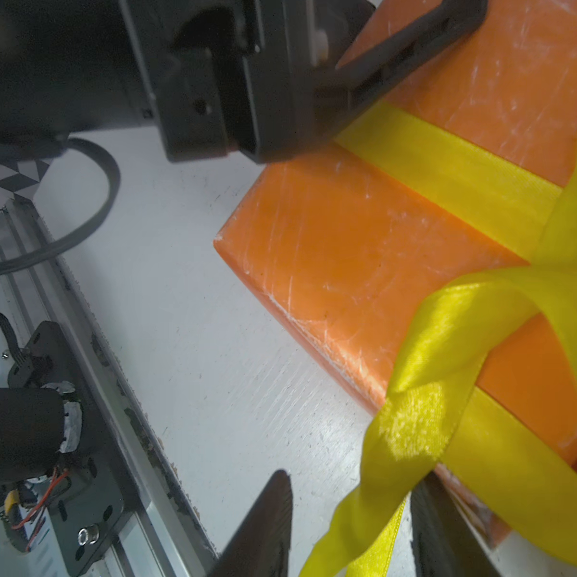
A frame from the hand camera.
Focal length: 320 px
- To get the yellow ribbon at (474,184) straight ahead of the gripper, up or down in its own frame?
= up
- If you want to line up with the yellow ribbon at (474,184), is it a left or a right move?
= right
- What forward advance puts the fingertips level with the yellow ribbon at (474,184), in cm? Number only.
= 3.9
